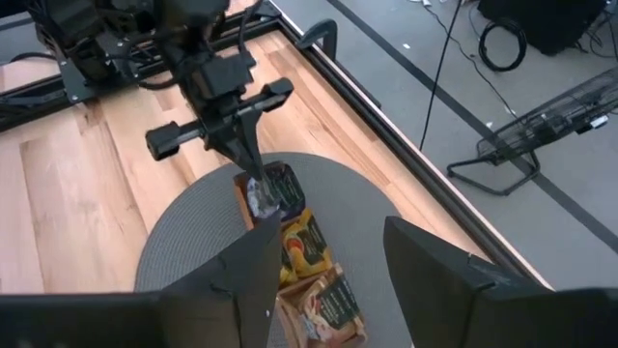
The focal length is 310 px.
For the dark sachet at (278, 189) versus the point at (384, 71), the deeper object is the point at (384, 71).
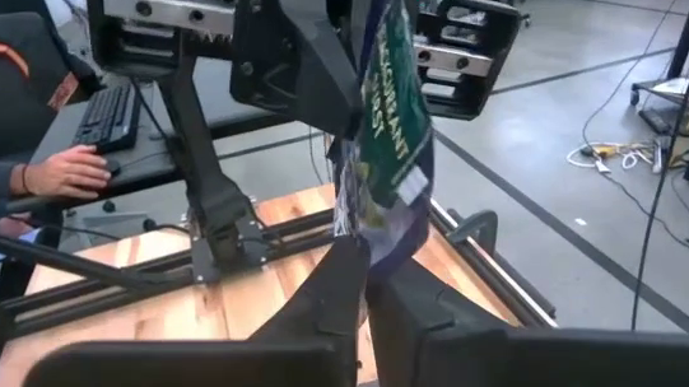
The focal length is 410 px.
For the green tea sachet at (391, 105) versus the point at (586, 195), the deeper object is the point at (586, 195).
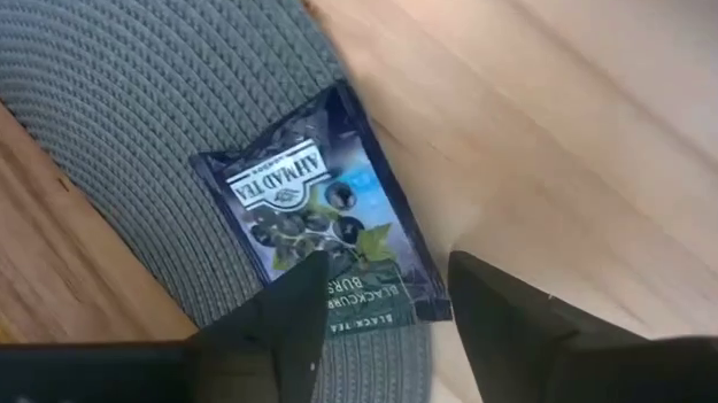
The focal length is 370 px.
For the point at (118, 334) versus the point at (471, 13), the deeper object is the point at (118, 334).
